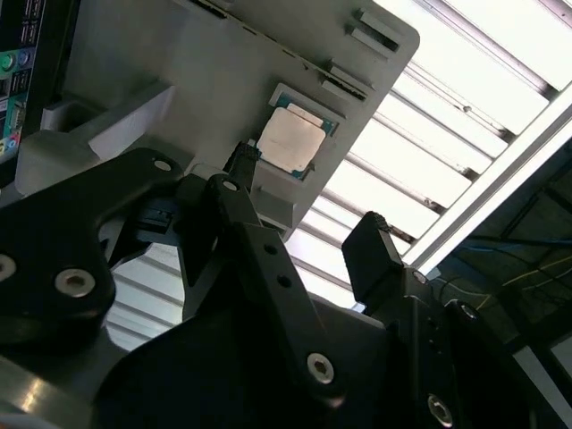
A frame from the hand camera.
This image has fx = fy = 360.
Straight-line distance, the surface at (190,133) to the surface at (528,219): 1.310 metres.
The distance between the lens and the surface at (329,370) is 0.065 metres.
The surface at (408,279) is at a depth of 0.118 metres.
The surface at (329,370) lies at a distance from the surface at (136,120) of about 0.202 metres.
The distance from the camera to the surface at (190,133) is 0.283 metres.
